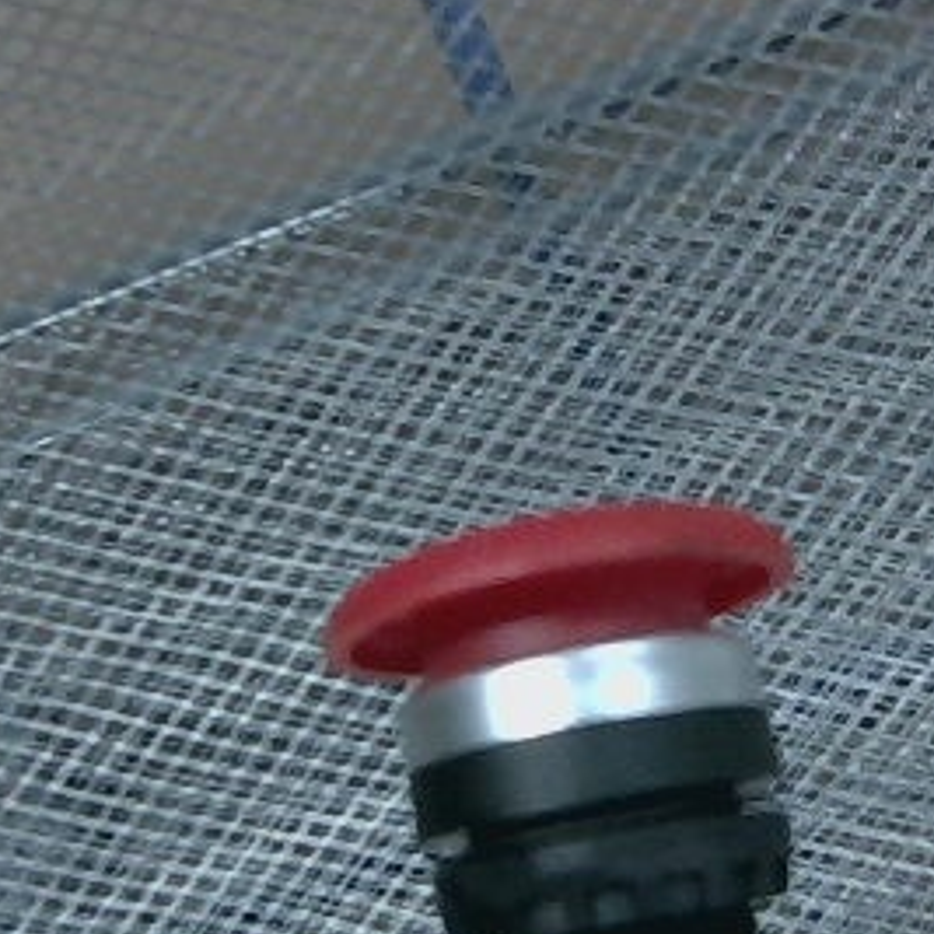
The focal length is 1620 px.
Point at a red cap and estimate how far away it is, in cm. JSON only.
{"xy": [624, 568], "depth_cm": 12.5}
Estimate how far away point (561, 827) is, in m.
0.122
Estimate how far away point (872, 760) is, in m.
0.298
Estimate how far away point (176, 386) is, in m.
0.311
